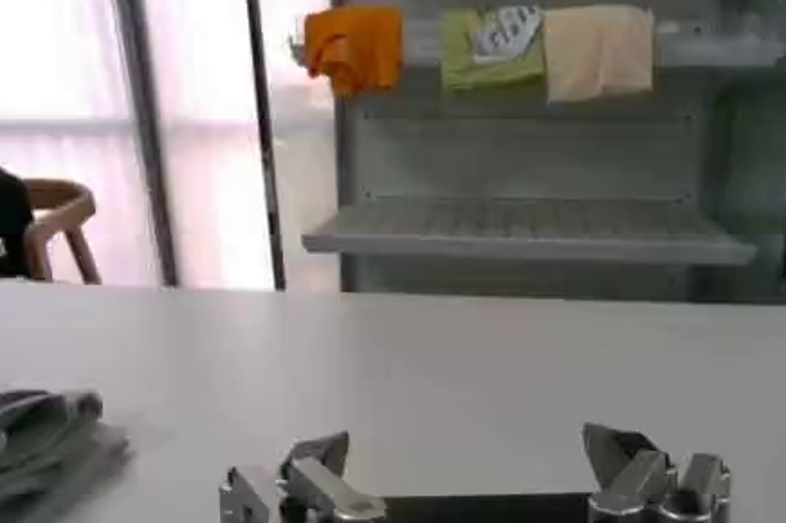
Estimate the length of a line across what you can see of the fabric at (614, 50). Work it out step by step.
Real size ≈ 19.1 cm
Endpoints: (545, 56), (653, 48)
Size in pixels = √((653 − 545)² + (56 − 48)²) = 108 px
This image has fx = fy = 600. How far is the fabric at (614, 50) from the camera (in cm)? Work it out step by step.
Depth = focal length × real size / size in pixels = 600 × 19.1 / 108 = 106.1 cm
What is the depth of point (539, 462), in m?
0.379
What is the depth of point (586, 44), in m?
1.058
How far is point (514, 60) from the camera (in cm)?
107.0
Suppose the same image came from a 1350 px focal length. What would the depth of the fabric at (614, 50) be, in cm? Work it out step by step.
Depth = focal length × real size / size in pixels = 1350 × 19.1 / 108 = 238.8 cm
